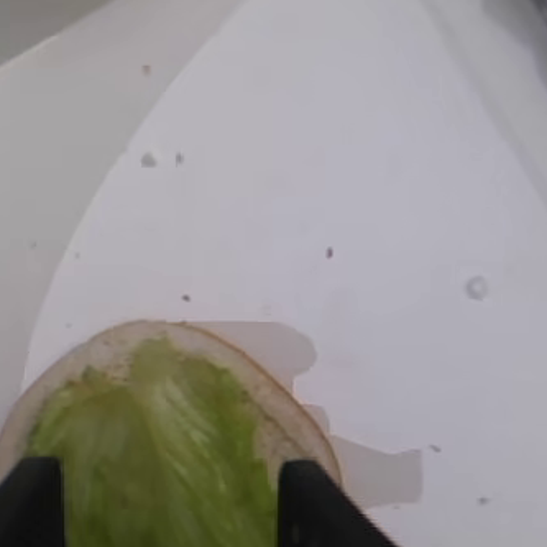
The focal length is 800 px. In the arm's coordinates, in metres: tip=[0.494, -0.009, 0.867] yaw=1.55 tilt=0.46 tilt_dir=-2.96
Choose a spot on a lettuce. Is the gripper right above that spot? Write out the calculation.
Lettuce: pixel (165, 542)
Where the gripper would land: (194, 428)
Error right in the image ≈ -0.006 m
Error up in the image ≈ -0.025 m
Image right, in the arm's axes = (cos(yaw), sin(yaw)) = (cos(1.55), sin(1.55)) = (0.021, 1.000)
Image up, in the arm's axes = (-sin(yaw), cos(yaw)) = (-1.000, 0.021)
Move = error right * image right + error up * image up = -0.006 * (0.021, 1.000) + (-0.025) * (-1.000, 0.021) = (0.025, -0.007) m
New position = tip + move = (0.494, -0.009) + (0.025, -0.007) = (0.519, -0.016) m
Distance to move = sqrt(0.025^2 + (-0.007)^2) = 0.026 m
Lined up (within 0.02 m)? 0.026 >= 0.02, so no
